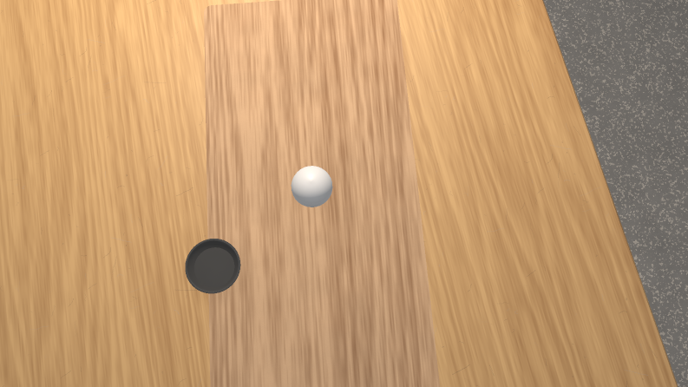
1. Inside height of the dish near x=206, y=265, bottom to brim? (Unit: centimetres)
0.9 centimeters
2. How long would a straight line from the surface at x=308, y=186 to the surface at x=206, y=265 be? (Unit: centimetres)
12.4 centimeters
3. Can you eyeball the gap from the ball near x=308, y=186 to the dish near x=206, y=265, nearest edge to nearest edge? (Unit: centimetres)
7.4 centimeters
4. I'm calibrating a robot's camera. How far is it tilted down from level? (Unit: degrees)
74 degrees
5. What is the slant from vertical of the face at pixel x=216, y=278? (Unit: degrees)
90 degrees
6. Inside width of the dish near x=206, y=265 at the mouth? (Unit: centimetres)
5.0 centimeters
